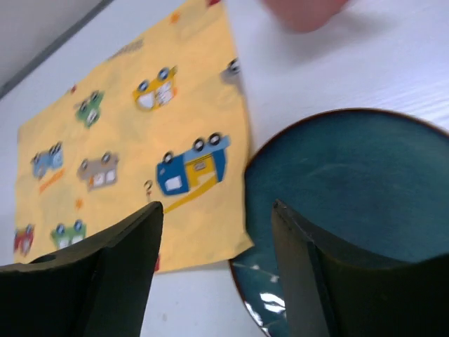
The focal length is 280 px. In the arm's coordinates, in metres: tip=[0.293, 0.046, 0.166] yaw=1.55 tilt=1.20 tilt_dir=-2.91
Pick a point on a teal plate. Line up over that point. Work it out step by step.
Teal plate: at (363, 172)
Where the gripper would land: (299, 221)
Gap right in the image ≈ 0.062 m
Gap up in the image ≈ 0.035 m
Image right, in the arm's axes = (cos(yaw), sin(yaw)) = (cos(1.55), sin(1.55)) = (0.021, 1.000)
Image up, in the arm's axes = (-sin(yaw), cos(yaw)) = (-1.000, 0.021)
Move = gap right × image right + gap up × image up = 0.062 × (0.021, 1.000) + 0.035 × (-1.000, 0.021) = (-0.034, 0.063) m
Target = tip + move = (0.293, 0.046) + (-0.034, 0.063) = (0.259, 0.109) m
Length of the move = √((-0.034)² + 0.063²) = 0.072 m
Lined up already (within 0.02 m)? 0.072 ≥ 0.02, so no
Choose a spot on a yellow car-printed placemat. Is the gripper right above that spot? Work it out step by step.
Yellow car-printed placemat: at (151, 128)
Where the gripper would land: (299, 221)
Gap right in the image ≈ -0.196 m
Gap up in the image ≈ 0.137 m
Image right, in the arm's axes = (cos(yaw), sin(yaw)) = (cos(1.55), sin(1.55)) = (0.021, 1.000)
Image up, in the arm's axes = (-sin(yaw), cos(yaw)) = (-1.000, 0.021)
Move = gap right × image right + gap up × image up = -0.196 × (0.021, 1.000) + 0.137 × (-1.000, 0.021) = (-0.141, -0.193) m
Target = tip + move = (0.293, 0.046) + (-0.141, -0.193) = (0.152, -0.147) m
Length of the move = √((-0.141)² + (-0.193)²) = 0.239 m
Lined up (within 0.02 m)? 0.239 ≥ 0.02, so no
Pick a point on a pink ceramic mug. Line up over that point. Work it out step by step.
Pink ceramic mug: at (304, 15)
Where the gripper would land: (299, 221)
Gap right in the image ≈ 0.033 m
Gap up in the image ≈ 0.188 m
Image right, in the arm's axes = (cos(yaw), sin(yaw)) = (cos(1.55), sin(1.55)) = (0.021, 1.000)
Image up, in the arm's axes = (-sin(yaw), cos(yaw)) = (-1.000, 0.021)
Move = gap right × image right + gap up × image up = 0.033 × (0.021, 1.000) + 0.188 × (-1.000, 0.021) = (-0.187, 0.037) m
Target = tip + move = (0.293, 0.046) + (-0.187, 0.037) = (0.106, 0.083) m
Length of the move = √((-0.187)² + 0.037²) = 0.191 m
Lined up already (within 0.02 m)? 0.191 ≥ 0.02, so no
